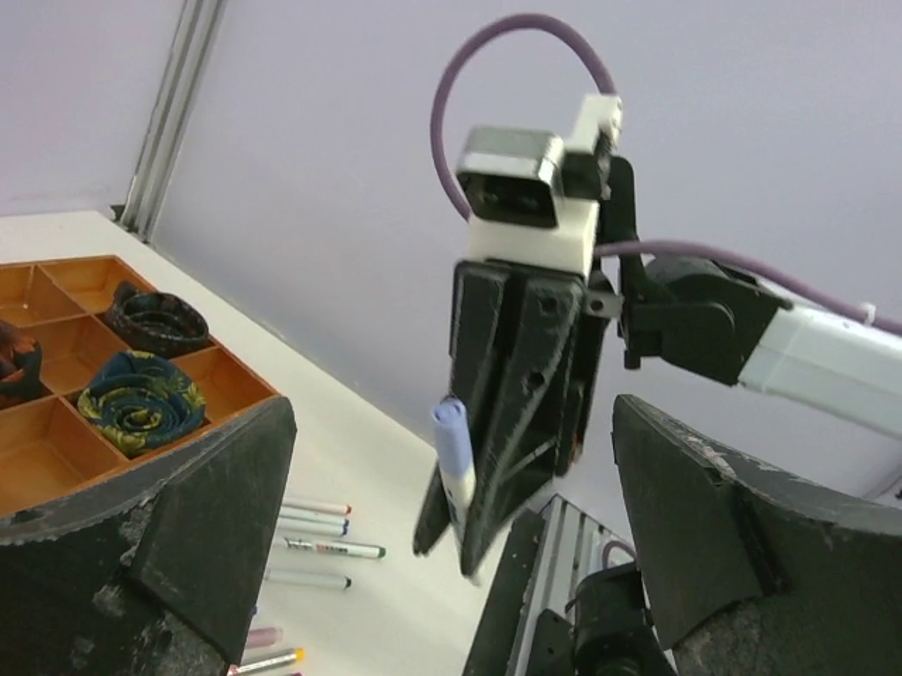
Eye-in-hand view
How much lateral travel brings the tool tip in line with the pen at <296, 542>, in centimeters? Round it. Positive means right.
-14

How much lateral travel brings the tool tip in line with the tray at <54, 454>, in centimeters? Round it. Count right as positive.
-32

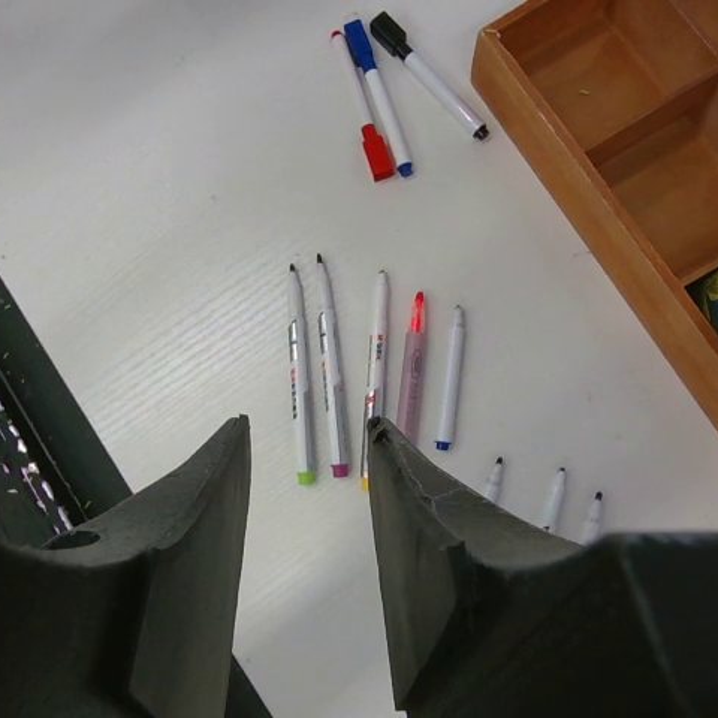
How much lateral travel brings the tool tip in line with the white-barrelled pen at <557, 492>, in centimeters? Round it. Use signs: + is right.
+13

